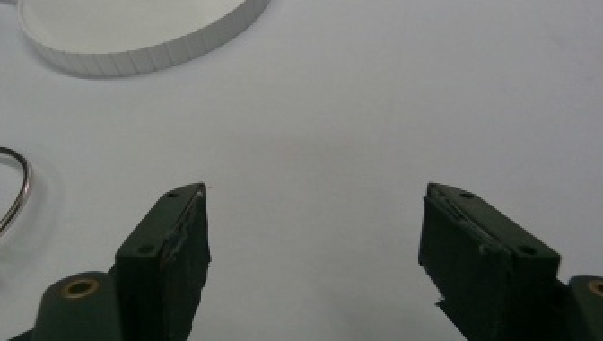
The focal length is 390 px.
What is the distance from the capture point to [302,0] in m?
0.246

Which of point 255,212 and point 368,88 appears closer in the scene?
point 255,212

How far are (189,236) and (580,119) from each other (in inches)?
7.07

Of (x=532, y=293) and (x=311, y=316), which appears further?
(x=311, y=316)

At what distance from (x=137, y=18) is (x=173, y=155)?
0.101 meters

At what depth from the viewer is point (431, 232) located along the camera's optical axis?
0.095m

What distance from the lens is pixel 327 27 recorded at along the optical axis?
0.749 ft

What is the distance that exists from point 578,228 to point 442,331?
67mm

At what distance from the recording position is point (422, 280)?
14.1 centimetres

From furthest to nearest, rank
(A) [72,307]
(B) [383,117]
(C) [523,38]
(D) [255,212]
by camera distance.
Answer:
(C) [523,38] > (B) [383,117] > (D) [255,212] > (A) [72,307]

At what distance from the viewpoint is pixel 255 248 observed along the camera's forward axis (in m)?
0.151

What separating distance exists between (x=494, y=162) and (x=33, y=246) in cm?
19.8

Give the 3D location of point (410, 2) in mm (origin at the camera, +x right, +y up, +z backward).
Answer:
(63, 98, -237)

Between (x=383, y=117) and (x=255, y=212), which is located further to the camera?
(x=383, y=117)

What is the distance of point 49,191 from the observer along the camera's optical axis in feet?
0.571

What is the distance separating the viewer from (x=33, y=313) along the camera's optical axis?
5.55 inches

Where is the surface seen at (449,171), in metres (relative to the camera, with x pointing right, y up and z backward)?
(0.062, -0.001, -0.167)

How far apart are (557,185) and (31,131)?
24.8cm

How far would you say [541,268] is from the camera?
68 millimetres

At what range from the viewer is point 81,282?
6.6 centimetres

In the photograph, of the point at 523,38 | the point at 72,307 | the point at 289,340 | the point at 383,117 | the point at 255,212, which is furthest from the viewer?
the point at 523,38

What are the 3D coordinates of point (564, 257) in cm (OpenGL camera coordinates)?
(9.4, -3.1, -14.3)

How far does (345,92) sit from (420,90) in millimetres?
36
